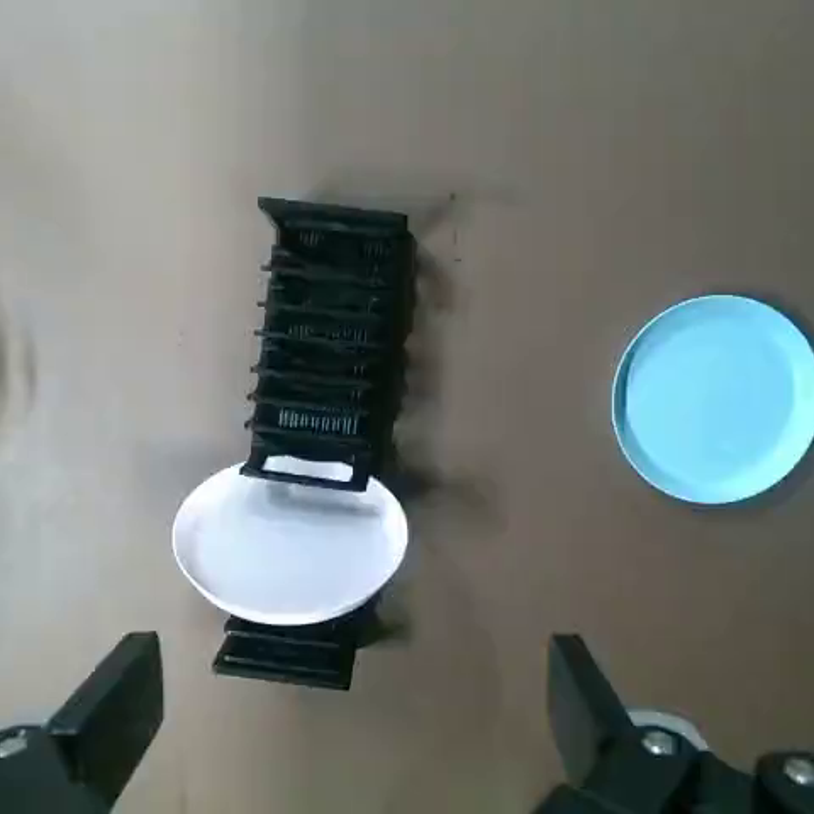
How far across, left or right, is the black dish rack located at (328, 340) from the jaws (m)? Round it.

For the black dish rack located at (328, 340): 0.05 m to the left.

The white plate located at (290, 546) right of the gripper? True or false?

false

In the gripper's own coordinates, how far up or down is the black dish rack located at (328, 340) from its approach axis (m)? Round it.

In the gripper's own frame, the vertical correction needed to align with the black dish rack located at (328, 340) is 0.07 m up.

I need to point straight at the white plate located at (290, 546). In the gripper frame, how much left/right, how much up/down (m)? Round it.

To line the gripper up with the white plate located at (290, 546) in its own frame, it should move 0.08 m to the left and 0.10 m down.

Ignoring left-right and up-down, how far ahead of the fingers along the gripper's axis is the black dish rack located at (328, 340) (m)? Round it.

Roughly 0.42 m.

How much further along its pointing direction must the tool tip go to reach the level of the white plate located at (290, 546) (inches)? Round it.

That'd be 15 in.

